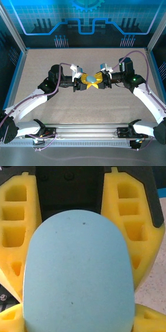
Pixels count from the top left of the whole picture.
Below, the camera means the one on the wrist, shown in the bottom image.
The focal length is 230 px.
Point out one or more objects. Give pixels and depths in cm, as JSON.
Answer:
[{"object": "case", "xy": [79, 289], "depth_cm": 8.3}]

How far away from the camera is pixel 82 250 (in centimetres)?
8.8

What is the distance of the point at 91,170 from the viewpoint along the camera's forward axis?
5.44 inches

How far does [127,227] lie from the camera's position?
108mm

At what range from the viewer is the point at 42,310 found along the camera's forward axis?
0.08 meters

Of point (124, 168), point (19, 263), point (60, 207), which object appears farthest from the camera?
point (60, 207)

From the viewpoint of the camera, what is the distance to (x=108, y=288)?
0.08m

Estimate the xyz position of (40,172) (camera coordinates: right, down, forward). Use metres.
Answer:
(-0.026, -0.047, 0.135)

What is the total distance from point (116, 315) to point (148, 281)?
0.42m

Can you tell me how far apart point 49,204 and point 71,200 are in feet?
0.05

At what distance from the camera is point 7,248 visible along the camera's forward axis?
0.10 metres

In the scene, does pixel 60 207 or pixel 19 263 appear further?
pixel 60 207

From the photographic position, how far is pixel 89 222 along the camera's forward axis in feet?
0.31

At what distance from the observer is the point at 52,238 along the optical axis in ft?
0.29

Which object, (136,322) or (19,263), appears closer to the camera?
(136,322)

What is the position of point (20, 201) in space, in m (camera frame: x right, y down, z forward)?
(-0.033, -0.025, 0.117)

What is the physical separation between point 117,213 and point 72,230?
29 mm

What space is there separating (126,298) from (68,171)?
0.09m
